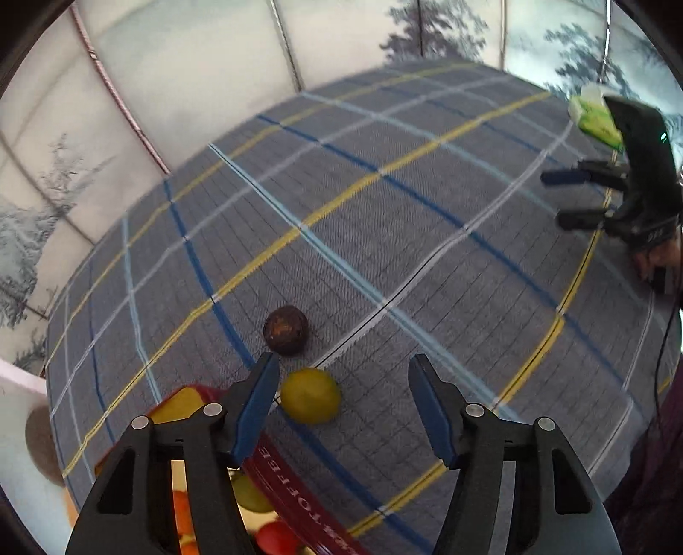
- ok so the lime @ (310, 401) and the spot at pixel (126, 384), which one is further away from the camera in this shot
Answer in a sentence.
- My answer is the spot at pixel (126, 384).
- Identify the one closer to the camera: the spot at pixel (494, 308) or the tin @ (295, 483). Answer in a sentence.
- The tin @ (295, 483) is the nearer one.
- Check whether the distance from the camera to the spot at pixel (405, 479) exceeds 54 millimetres. Reply YES or NO.
- YES.
- Please tell me the depth of the spot at pixel (408, 412) as seen from the camera. Report lengths in millimeters. Tell me briefly.
- Roughly 155 millimetres from the viewpoint.
- I'd like the distance from the camera to the spot at pixel (480, 290). Report lengths in millimeters. Answer in a sentence.
- I'd say 184 millimetres.
- Tell me the distance from the camera to the spot at pixel (509, 192). Report lengths in millimeters. Tell me briefly.
- Depth: 224 millimetres.
- Give me the depth of the spot at pixel (361, 241). Report lengths in millimeters. Answer in a sentence.
- The depth is 221 millimetres.
